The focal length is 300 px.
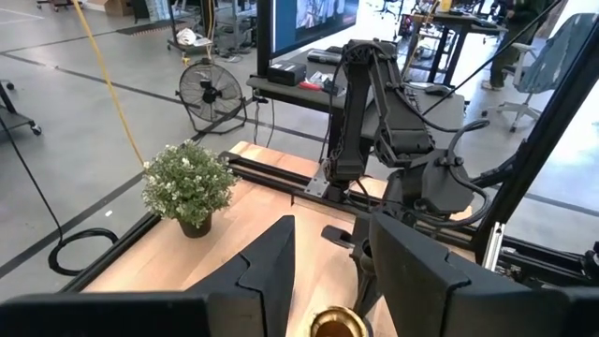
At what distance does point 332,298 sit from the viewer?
0.598m

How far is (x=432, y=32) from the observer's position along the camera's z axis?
11.587 feet

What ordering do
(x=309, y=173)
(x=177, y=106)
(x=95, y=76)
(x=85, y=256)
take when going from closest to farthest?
(x=309, y=173) < (x=85, y=256) < (x=177, y=106) < (x=95, y=76)

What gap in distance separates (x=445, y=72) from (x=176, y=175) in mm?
3548

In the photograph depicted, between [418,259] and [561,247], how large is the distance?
8.142 ft

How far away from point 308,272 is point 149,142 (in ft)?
7.829

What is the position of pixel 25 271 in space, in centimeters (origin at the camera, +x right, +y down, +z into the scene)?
(-139.9, 50.4, 151.8)

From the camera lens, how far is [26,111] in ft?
9.326

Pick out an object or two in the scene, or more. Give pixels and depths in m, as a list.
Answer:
- floor fan (208,92): 2.650 m
- big screen (309,19): 1.098 m

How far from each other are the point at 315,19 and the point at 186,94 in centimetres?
188.3

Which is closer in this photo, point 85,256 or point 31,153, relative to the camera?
point 85,256

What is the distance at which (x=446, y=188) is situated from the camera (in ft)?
1.187

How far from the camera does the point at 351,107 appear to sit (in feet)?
2.161

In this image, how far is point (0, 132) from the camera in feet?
8.142

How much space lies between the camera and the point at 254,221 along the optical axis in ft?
2.467

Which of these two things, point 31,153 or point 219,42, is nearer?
point 31,153

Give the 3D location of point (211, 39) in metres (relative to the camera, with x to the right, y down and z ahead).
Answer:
(-1.367, -2.006, 4.583)

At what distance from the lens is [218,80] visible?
2635 mm
